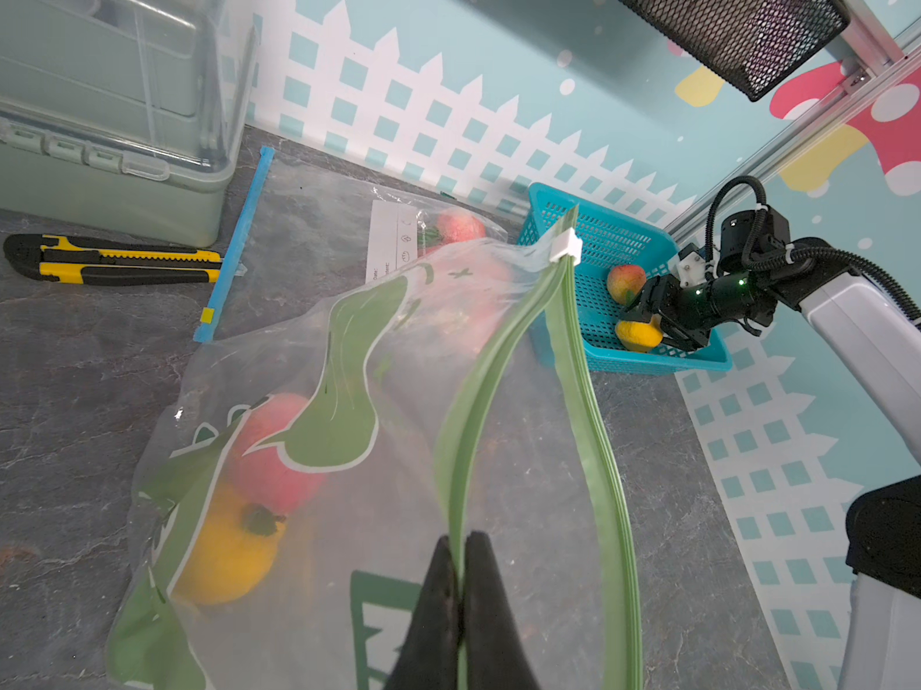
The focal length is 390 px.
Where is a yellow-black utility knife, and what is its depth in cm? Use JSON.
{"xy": [46, 258], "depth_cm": 30.7}
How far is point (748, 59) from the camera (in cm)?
36.9
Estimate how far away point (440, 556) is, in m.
0.084
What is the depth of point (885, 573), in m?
0.302
